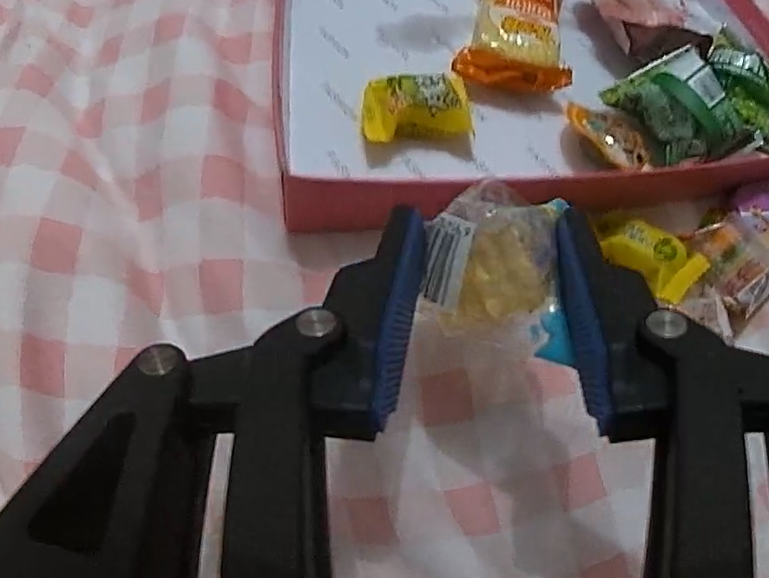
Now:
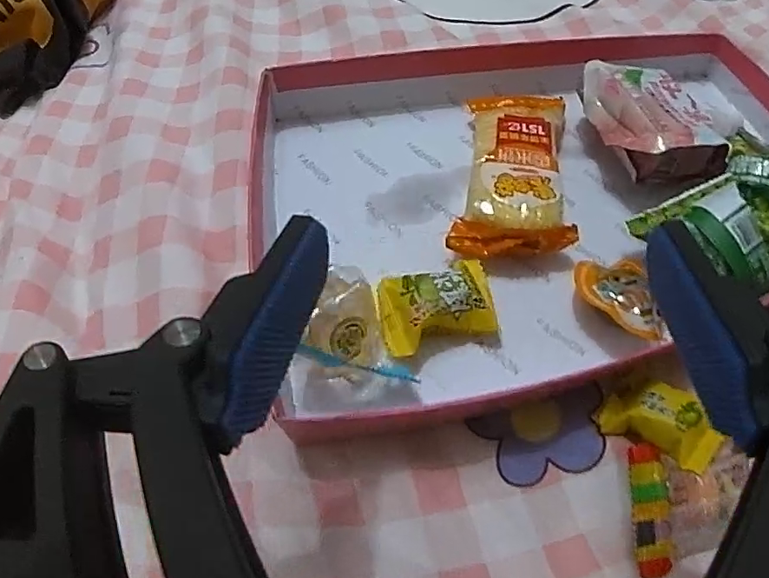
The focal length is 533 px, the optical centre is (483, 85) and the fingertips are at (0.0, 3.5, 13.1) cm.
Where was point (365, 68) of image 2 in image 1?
out of view
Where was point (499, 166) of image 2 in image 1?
[506, 10]
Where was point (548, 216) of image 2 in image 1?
[547, 56]
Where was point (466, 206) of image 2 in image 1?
[473, 38]
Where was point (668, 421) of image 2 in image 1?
[646, 251]
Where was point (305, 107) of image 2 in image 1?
out of view
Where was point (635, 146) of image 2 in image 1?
[631, 19]
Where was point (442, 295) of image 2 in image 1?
[421, 89]
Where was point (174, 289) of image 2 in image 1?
[188, 75]
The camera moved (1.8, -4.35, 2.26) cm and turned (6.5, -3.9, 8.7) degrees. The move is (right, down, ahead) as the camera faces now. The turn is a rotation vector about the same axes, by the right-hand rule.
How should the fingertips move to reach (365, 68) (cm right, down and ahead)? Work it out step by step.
Same point in image 1: out of view, so can't triangulate
Depth by eye ≈ 26.7 cm
Right of the camera = (x − centre x) × depth / focal length = (365 − 483) × 26.7 / 533 = -5.9 cm
Down from the camera = (y − centre y) × depth / focal length = (68 − 85) × 26.7 / 533 = -0.9 cm
Offset = (right, down, depth) − fingertips = (-5.9, -0.9, 26.7) − (0.0, 3.5, 13.1) = (-5.9, -4.4, 13.6) cm
Would the fingertips close on that exact spot? no
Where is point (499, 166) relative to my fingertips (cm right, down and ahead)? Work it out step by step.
Same point in image 1: (506, 10)
Lens distortion: small
Corrected for the turn = (506, 10) rotated by (-6.5, 3.9, -8.7) degrees = (535, 65)
Shift in y = 65 − 166 = -101 px
Pixels from centre = 65 − 85 = -20 px
Depth = (focal length × move down − pixels from centre × move ahead) / shift = (533 × (-4.35) − (-20) × 2.26) / (-101) = (-2318.55 − (-45.2)) / (-101) = -2273.35 / (-101) = 22.5 cm
Right of the camera = (x − centre x) × depth / focal length = (499 − 483) × 22.5 / 533 = 0.7 cm
Down from the camera = (y − centre y) × depth / focal length = (166 − 85) × 22.5 / 533 = 3.4 cm
Offset = (right, down, depth) − fingertips = (0.7, 3.4, 22.5) − (0.0, 3.5, 13.1) = (0.7, -0.1, 9.4) cm
Would the fingertips close on that exact spot? no
